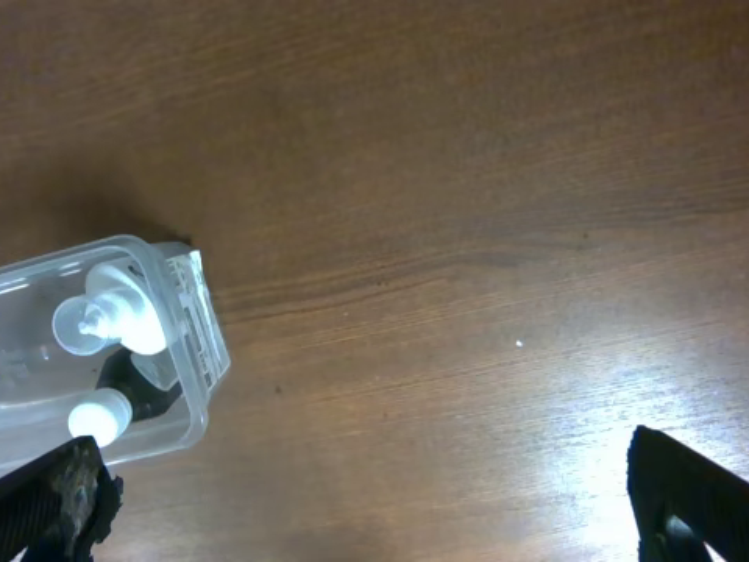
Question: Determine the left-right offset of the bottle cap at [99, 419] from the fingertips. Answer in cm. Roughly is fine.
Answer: Probably 14 cm left.

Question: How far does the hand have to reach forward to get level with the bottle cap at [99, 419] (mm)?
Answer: 157 mm from the fingertips.

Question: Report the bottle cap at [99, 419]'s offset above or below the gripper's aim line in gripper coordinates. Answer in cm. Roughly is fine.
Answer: It's 12 cm down.

